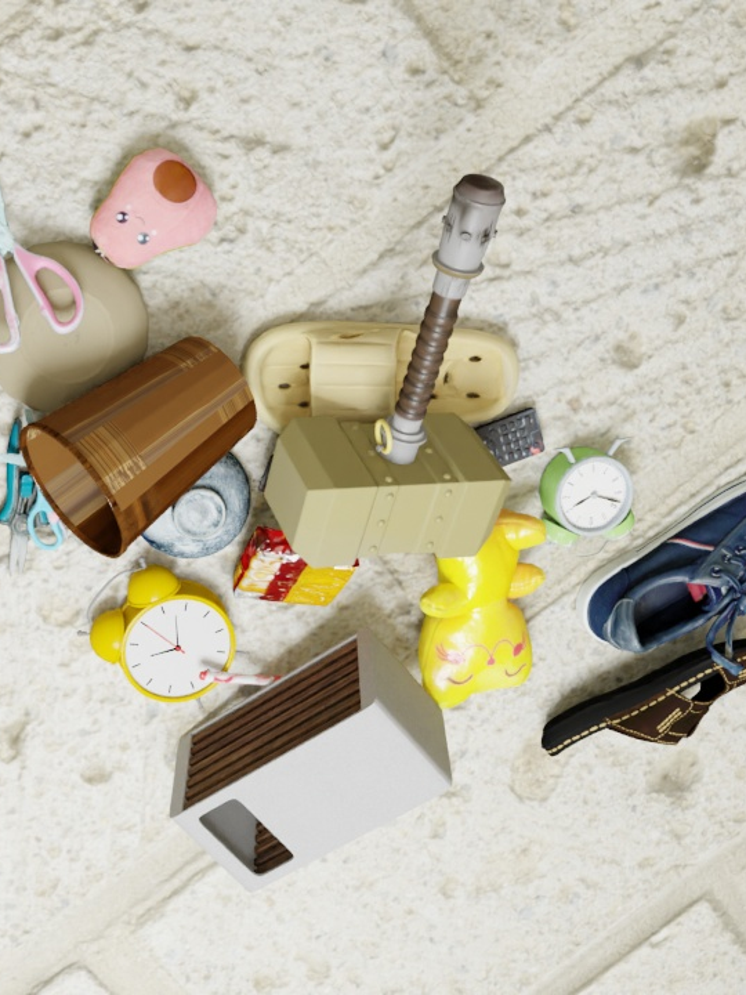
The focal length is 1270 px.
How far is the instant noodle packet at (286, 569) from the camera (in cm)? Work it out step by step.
Opposite edges: (241, 553), (339, 593)
Physical size across the view ≈ 9.6 cm
Apparent size = √((339 - 241)² + (593 - 553)²) = 106 px
Distance from the camera = focal length × physical size / apparent size = 1270 × 9.6 / 106 = 115.0 cm
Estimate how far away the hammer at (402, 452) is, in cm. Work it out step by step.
Opposite edges: (459, 179), (467, 557)
Physical size across the view ≈ 30.5 cm
Apparent size = √((467 - 459)² + (557 - 179)²) = 378 px
Distance from the camera = focal length × physical size / apparent size = 1270 × 30.5 / 378 = 102.5 cm
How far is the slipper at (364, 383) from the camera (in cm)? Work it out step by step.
Opposite edges: (244, 376), (519, 369)
Physical size across the view ≈ 24.7 cm
Apparent size = √((519 - 244)² + (376 - 369)²) = 275 px
Distance from the camera = focal length × physical size / apparent size = 1270 × 24.7 / 275 = 114.1 cm
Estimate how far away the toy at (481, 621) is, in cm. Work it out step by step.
Opposite edges: (502, 510), (476, 693)
Physical size across the view ≈ 17.6 cm
Apparent size = √((502 - 476)² + (693 - 510)²) = 185 px
Distance from the camera = focal length × physical size / apparent size = 1270 × 17.6 / 185 = 120.8 cm
